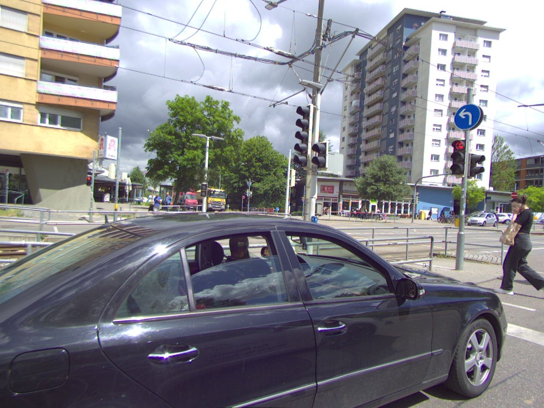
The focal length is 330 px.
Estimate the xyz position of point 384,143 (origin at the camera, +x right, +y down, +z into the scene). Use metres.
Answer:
(24.67, -12.90, 75.66)

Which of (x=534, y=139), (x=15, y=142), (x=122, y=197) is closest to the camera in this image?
(x=15, y=142)

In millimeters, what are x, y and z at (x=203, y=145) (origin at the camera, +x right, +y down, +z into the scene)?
(-6002, -4976, 29181)

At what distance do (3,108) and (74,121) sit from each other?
401cm

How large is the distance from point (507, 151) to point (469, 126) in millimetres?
90832

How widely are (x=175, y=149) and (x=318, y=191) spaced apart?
34956 millimetres

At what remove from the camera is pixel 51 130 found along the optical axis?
2142cm

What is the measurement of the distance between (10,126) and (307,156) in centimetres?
2180

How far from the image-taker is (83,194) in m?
22.9

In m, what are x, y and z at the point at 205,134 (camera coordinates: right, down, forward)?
(-5.99, -6.03, 30.00)

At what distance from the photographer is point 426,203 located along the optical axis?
6195cm

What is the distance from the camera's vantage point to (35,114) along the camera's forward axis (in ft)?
68.8

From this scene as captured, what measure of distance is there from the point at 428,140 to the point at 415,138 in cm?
233

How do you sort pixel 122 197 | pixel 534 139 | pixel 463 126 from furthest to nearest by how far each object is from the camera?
pixel 122 197, pixel 534 139, pixel 463 126

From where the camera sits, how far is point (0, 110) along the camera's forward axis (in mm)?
20322

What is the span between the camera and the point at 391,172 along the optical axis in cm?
5022

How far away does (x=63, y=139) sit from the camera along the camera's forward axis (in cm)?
2176

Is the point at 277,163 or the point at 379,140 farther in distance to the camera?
the point at 379,140

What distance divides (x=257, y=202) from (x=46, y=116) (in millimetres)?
41059

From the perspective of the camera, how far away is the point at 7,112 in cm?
2029

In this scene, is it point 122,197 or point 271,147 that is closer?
point 122,197

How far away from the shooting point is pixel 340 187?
5898cm

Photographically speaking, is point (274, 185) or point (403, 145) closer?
point (274, 185)
